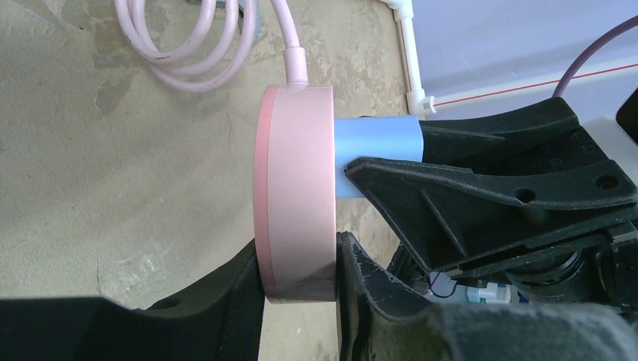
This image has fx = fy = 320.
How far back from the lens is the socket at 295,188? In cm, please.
The camera is 10.7 cm from the socket at 295,188.
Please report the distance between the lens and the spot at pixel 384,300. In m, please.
Maybe 0.081 m.
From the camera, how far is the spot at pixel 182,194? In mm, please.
243 mm or so.
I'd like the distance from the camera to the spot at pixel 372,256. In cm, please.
Roughly 48.3 cm from the viewpoint.
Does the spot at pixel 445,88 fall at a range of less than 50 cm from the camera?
no
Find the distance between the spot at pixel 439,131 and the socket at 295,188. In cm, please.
10.4 cm
